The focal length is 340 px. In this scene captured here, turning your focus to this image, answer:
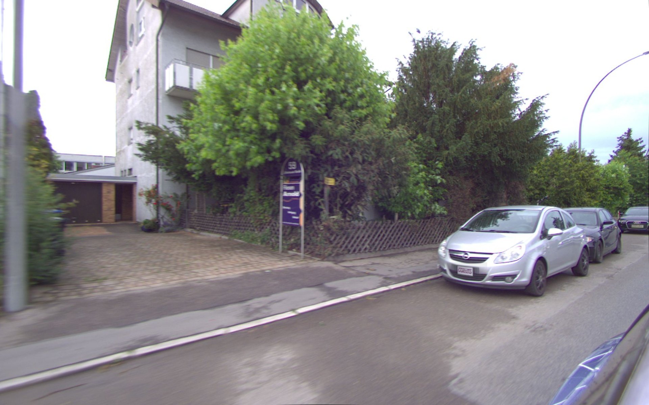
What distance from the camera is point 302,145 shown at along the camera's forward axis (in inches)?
296

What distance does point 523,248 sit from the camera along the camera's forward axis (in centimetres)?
535

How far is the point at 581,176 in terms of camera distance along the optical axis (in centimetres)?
2054

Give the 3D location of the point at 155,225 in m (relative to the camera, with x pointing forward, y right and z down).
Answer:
(14.94, -7.32, 1.14)

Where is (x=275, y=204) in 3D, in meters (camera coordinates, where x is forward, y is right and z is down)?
(9.86, -1.31, 0.17)

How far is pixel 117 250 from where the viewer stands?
29.2ft

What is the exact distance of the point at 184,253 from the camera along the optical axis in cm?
857

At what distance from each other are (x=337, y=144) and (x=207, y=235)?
6.99m

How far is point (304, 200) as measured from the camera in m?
9.78

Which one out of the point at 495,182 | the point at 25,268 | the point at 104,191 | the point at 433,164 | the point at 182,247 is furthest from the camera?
the point at 104,191

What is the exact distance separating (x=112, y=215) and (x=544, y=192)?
27244 mm

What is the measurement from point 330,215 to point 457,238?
2928mm

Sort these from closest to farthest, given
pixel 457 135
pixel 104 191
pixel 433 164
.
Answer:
pixel 433 164 → pixel 457 135 → pixel 104 191

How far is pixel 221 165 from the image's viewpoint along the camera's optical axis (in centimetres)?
924

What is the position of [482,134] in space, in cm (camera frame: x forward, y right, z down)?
(1081, 523, -199)

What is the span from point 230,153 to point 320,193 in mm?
2423

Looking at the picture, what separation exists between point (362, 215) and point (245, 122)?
459 centimetres

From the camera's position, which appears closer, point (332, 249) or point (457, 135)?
point (332, 249)

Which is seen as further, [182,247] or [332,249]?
[182,247]

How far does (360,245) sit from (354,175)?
1.79 metres

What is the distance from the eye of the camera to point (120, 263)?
7205 millimetres

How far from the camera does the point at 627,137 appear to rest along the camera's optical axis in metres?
53.4

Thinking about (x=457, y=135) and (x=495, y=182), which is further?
(x=495, y=182)
